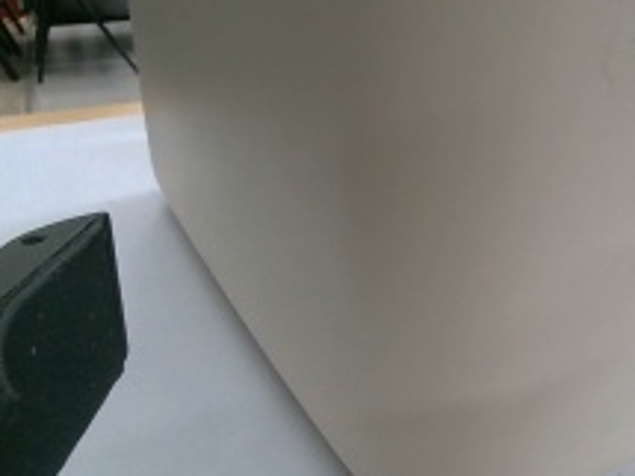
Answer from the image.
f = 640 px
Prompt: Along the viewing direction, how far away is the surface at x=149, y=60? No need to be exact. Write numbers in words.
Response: ten inches

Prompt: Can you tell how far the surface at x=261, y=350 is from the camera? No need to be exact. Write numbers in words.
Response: nine inches

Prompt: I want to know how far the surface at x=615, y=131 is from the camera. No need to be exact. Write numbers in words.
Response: four inches

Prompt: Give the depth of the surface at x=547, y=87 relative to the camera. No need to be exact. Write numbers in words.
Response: four inches

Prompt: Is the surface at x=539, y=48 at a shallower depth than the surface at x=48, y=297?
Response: no

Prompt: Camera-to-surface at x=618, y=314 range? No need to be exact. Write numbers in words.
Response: five inches

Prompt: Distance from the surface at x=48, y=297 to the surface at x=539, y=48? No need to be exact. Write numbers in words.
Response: three inches

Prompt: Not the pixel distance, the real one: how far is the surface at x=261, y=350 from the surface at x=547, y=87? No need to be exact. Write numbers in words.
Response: six inches

